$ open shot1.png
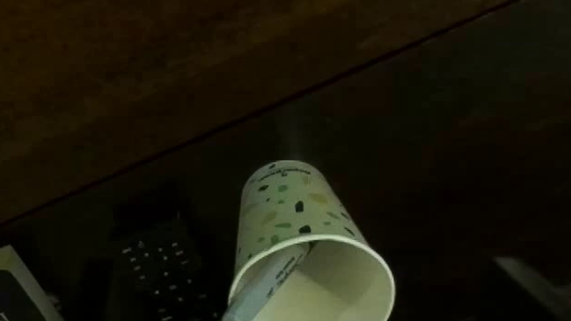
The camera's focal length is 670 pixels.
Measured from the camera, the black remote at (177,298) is 460 mm away.
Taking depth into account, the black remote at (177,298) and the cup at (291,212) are 133 mm apart.
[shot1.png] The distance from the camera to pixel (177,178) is 447 mm.
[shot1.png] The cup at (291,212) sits 376 mm from the camera.
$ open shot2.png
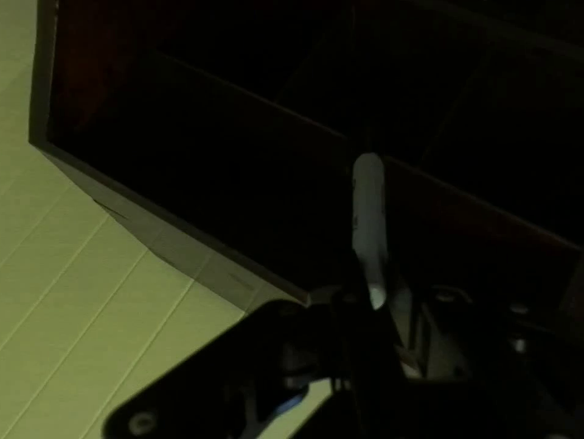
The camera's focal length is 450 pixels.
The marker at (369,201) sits 169 mm from the camera.
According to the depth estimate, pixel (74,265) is 612 mm from the camera.
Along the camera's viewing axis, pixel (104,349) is 559 mm out.
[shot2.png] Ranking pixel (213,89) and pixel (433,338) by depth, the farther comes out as pixel (213,89).
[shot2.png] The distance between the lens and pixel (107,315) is 577 mm.
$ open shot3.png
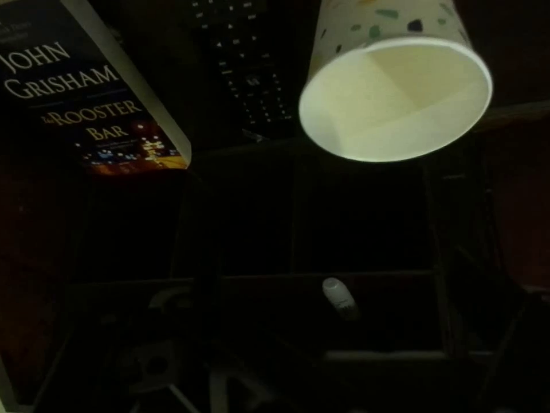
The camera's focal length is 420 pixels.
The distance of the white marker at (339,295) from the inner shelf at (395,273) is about 50 mm.
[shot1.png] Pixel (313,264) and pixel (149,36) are 174 mm apart.
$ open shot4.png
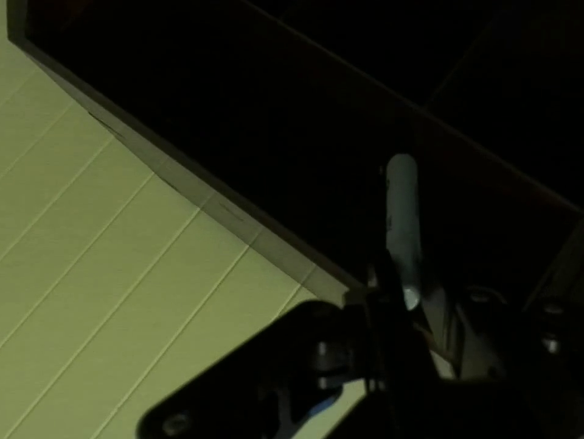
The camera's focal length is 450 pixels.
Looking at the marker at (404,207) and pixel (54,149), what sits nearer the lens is the marker at (404,207).
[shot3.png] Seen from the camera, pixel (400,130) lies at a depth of 238 mm.
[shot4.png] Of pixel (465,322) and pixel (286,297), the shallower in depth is pixel (465,322).
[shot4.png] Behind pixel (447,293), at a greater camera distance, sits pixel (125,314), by 431 mm.
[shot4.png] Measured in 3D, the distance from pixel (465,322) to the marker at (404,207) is 63 mm.
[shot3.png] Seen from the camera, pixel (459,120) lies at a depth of 210 mm.
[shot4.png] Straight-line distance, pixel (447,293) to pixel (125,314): 503 mm.
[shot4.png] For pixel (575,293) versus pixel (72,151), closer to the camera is pixel (575,293).
